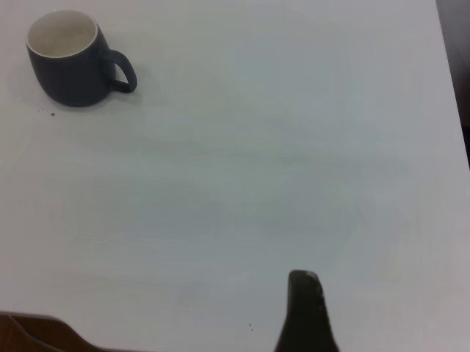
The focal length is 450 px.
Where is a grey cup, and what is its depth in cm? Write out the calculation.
Location: (66, 70)
Edges: (33, 71), (108, 46)
Apparent span = sqrt((108 - 33)**2 + (71 - 46)**2) = 79 px
Real span ~ 9.1 cm
Depth = focal length * real span / apparent span = 450 * 9.1 / 79 = 51.8 cm
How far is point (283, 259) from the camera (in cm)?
48.4
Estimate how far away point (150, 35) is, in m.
0.641
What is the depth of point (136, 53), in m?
0.624
